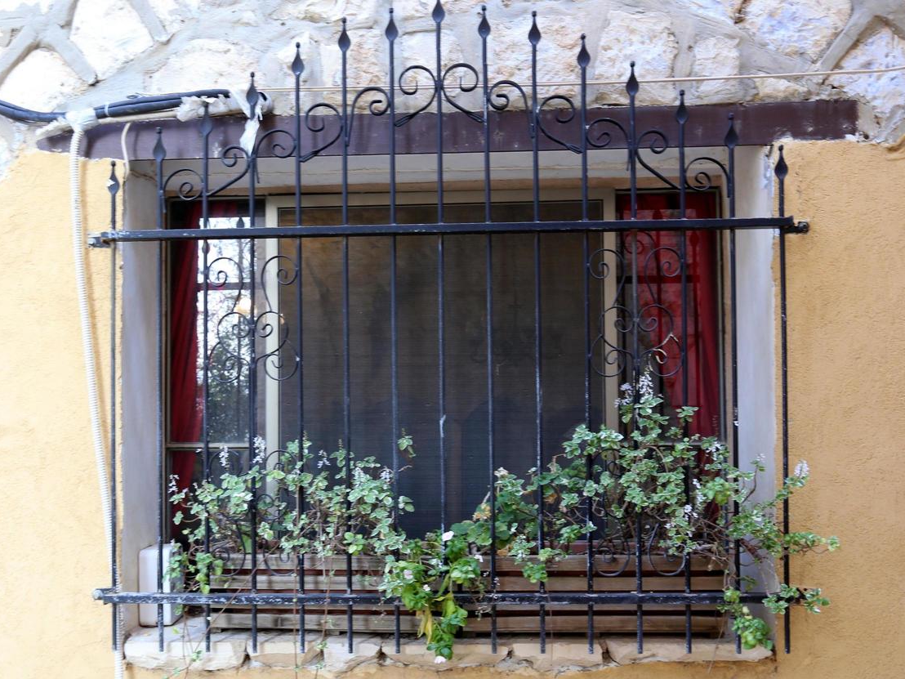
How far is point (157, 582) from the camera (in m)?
2.32
